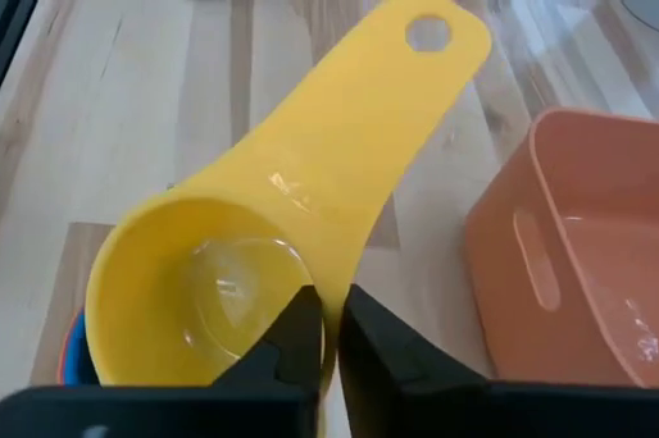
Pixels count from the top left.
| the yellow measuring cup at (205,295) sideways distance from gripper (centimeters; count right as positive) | -3.4 |
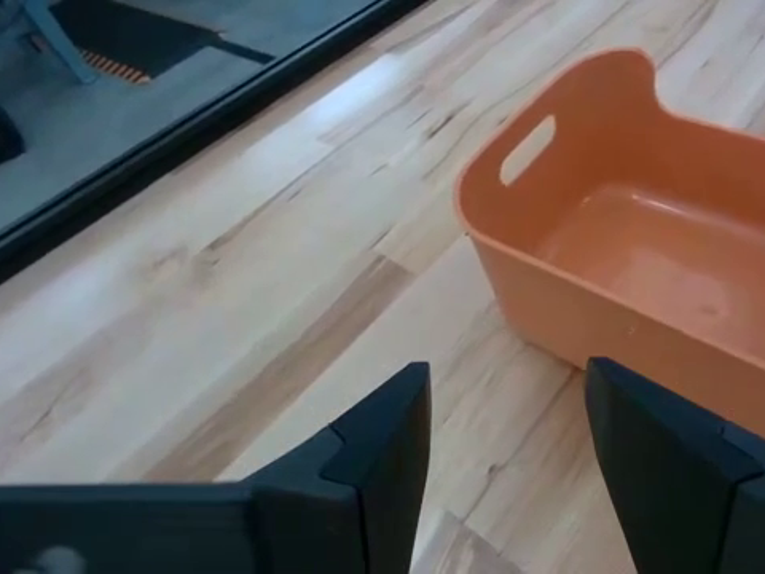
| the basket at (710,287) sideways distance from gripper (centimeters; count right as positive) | 11.6 |
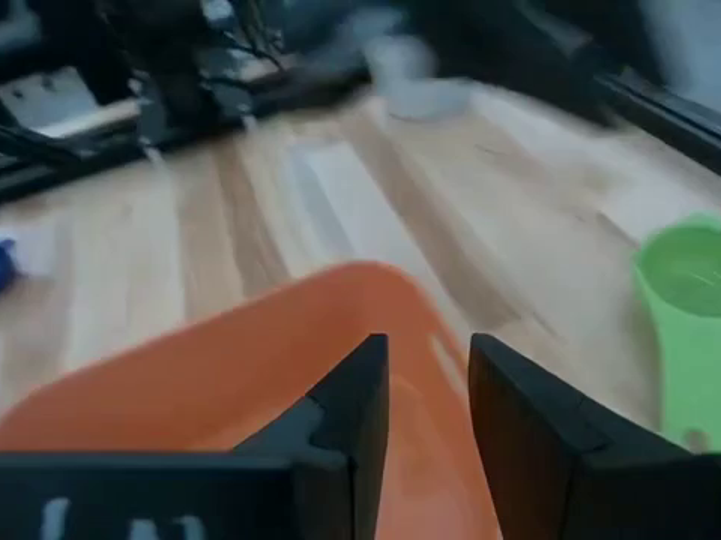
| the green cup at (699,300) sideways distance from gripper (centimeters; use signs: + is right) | 16.7 |
